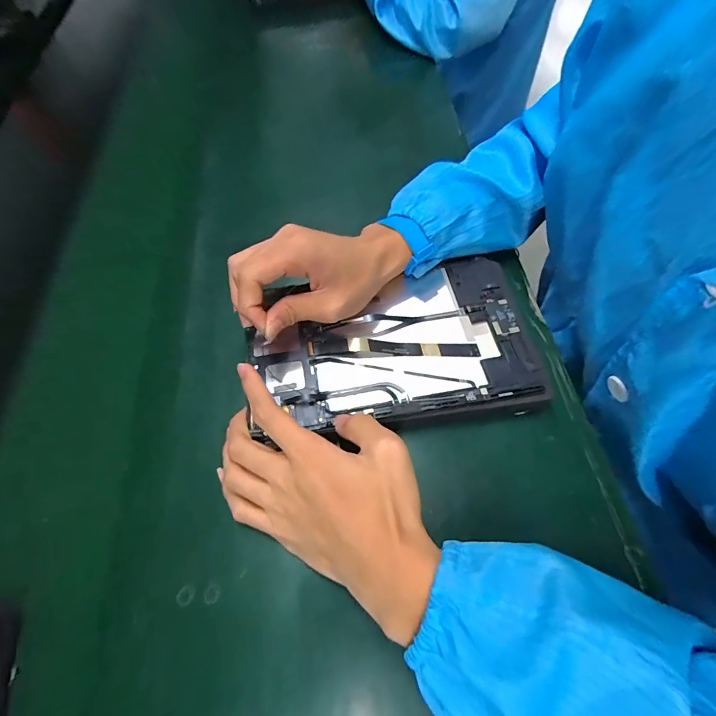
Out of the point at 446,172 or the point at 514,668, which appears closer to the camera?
the point at 514,668

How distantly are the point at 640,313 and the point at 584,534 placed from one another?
0.560 ft

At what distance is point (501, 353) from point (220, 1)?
134.8cm

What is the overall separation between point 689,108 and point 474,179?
192mm

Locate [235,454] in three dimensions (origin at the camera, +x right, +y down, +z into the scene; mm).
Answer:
(-90, 71, 289)

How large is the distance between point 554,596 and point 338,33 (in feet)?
3.27

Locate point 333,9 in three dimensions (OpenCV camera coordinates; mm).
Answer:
(-48, -684, 773)

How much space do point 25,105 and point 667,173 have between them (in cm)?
116.5

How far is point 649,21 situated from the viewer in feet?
0.72

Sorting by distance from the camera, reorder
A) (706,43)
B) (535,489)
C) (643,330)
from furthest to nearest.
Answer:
(535,489)
(643,330)
(706,43)

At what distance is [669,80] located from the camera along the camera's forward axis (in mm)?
203

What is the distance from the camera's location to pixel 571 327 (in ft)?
1.15

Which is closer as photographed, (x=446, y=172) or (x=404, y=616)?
(x=404, y=616)

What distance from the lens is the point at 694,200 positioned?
7.78 inches

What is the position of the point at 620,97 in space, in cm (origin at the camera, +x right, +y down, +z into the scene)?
(15.8, -15.6, 23.6)

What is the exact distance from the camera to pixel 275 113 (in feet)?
3.03

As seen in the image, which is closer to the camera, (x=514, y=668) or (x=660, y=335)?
(x=514, y=668)

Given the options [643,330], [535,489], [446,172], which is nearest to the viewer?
[643,330]

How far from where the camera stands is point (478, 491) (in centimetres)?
32.8

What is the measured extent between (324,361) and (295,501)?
0.402ft

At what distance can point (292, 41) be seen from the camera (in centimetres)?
79.9

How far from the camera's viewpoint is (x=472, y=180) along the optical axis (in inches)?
14.76

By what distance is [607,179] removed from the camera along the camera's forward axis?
259 millimetres
